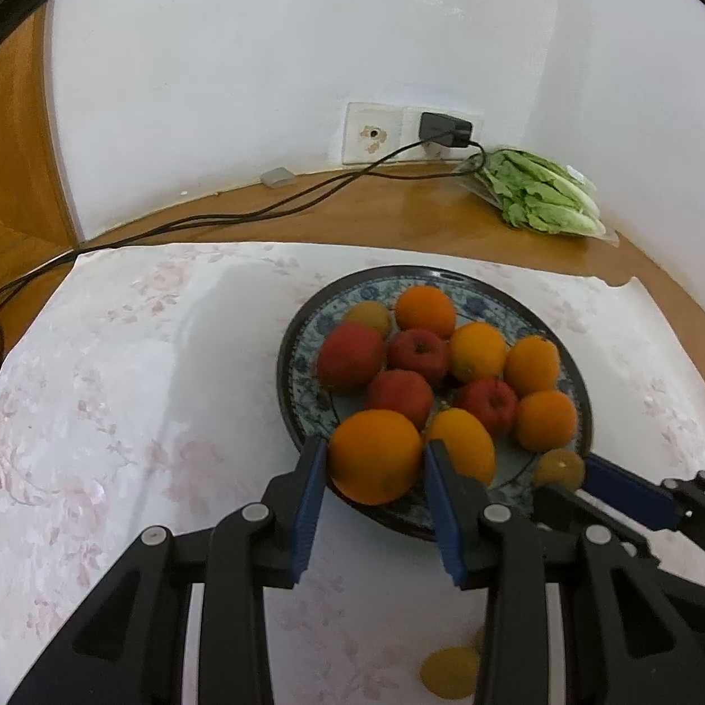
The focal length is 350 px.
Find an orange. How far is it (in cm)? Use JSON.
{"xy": [375, 448], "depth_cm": 11.1}
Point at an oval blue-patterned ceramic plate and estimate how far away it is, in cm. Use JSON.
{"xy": [309, 410], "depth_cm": 15.3}
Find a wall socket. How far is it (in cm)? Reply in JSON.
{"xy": [378, 129], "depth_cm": 37.7}
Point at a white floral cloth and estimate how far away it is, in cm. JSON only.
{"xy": [132, 410], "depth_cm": 14.7}
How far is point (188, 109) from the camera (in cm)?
23.5
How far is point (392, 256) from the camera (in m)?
0.273
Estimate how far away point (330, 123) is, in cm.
34.1
